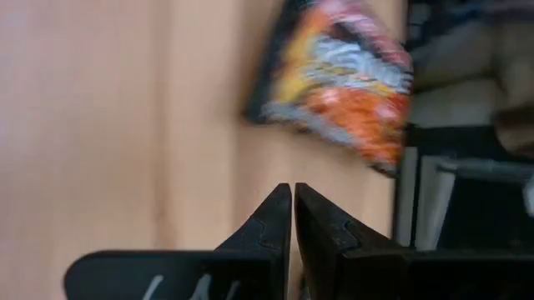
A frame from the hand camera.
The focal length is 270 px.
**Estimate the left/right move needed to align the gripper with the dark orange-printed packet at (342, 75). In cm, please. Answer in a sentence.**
The side offset from the fingertips to the dark orange-printed packet at (342, 75) works out to 3.9 cm right.

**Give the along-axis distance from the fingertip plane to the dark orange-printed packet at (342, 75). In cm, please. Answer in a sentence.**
Along the tool axis, the dark orange-printed packet at (342, 75) sits beyond the tool tip by 9.4 cm.

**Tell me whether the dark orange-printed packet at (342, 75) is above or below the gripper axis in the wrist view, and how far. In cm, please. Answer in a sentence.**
Seen from the wrist camera, the dark orange-printed packet at (342, 75) sits off the gripper axis vertically, at 4.2 cm up.

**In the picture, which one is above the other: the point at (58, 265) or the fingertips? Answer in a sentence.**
The fingertips appear above the point at (58, 265) in the picture.

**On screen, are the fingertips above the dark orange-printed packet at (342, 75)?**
No.

